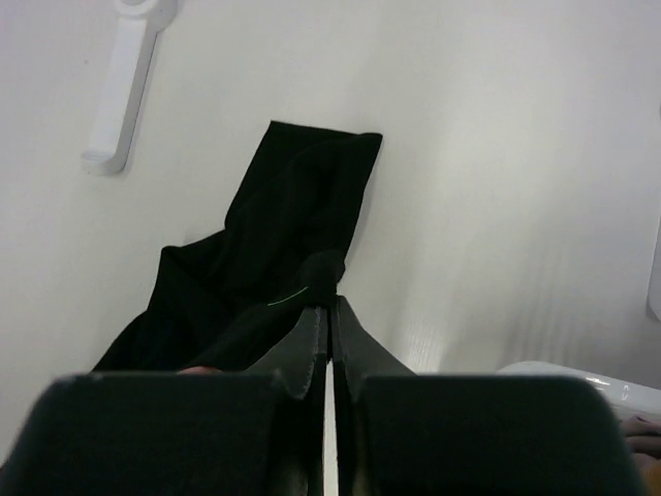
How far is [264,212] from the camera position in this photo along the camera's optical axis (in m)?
0.332

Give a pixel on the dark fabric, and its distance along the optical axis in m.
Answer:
[289, 207], 0.324 m

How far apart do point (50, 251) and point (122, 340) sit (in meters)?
0.130

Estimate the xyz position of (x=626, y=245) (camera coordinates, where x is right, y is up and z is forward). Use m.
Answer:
(0.246, 0.006, 0.338)

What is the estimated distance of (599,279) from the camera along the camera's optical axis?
0.336m

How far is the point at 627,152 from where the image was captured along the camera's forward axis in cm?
34.8

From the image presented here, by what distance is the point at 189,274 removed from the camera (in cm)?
33.5

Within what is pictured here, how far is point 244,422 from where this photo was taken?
32 mm

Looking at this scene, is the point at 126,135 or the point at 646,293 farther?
the point at 126,135

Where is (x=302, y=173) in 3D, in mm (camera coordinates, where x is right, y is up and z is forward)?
(-27, 66, 337)

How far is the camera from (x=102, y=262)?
389 mm

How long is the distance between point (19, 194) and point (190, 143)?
0.189 m

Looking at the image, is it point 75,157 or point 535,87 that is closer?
point 535,87

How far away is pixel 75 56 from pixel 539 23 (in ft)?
1.537

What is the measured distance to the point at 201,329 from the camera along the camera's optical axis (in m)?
0.324

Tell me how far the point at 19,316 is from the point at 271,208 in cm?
28.2

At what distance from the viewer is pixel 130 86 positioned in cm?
38.9

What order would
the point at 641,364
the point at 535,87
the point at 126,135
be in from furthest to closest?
1. the point at 126,135
2. the point at 535,87
3. the point at 641,364
